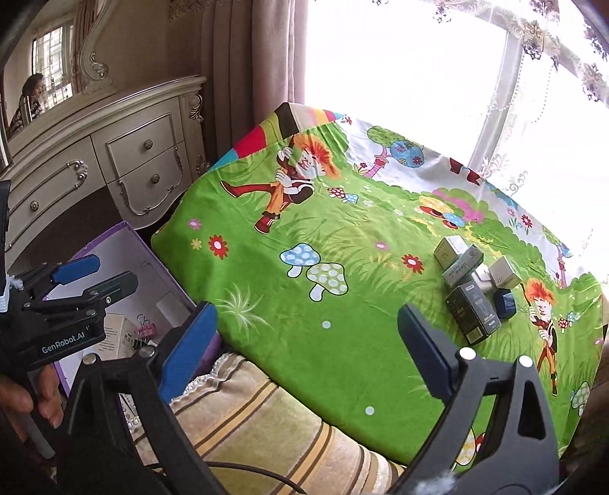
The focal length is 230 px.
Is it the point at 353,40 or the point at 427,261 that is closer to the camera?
the point at 427,261

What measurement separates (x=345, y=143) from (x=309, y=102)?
288 millimetres

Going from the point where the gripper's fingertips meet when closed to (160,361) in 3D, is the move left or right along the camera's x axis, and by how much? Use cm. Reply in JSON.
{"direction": "left", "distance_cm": 5.4}

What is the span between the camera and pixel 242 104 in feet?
1.893

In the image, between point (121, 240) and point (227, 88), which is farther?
point (227, 88)

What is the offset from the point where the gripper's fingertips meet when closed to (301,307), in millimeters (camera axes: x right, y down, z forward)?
(-10, 48, 139)

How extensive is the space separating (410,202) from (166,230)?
1.529 feet

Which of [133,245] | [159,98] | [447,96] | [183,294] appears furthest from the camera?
[447,96]

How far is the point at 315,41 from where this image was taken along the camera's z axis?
550 mm

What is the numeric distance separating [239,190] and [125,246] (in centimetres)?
26.1

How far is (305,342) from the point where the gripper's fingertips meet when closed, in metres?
0.135

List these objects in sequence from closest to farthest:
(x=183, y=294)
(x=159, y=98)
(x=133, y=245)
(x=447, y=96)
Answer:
(x=183, y=294), (x=133, y=245), (x=159, y=98), (x=447, y=96)

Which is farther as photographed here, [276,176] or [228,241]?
[276,176]

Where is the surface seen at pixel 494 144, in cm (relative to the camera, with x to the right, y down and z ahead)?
(52.4, -25.8, 46.5)

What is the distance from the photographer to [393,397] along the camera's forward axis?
0.196m

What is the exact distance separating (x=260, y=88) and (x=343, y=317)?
563mm

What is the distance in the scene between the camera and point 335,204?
0.425 m

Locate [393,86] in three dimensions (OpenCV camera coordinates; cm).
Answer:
(24.8, -43.7, 54.7)

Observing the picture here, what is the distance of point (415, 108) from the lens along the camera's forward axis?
56.1 cm

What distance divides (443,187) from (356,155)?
0.786ft

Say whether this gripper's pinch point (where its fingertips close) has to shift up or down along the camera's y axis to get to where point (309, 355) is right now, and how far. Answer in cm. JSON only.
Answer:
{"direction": "down", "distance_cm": 9.1}

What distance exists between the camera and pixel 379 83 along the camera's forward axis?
22.20 inches

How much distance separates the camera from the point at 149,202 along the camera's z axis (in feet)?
1.882

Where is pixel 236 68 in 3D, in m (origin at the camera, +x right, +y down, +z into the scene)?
(-0.196, -0.458, 0.498)

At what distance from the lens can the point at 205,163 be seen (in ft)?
2.338

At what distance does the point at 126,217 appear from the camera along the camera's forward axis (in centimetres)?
52.8

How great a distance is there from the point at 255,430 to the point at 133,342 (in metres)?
0.292
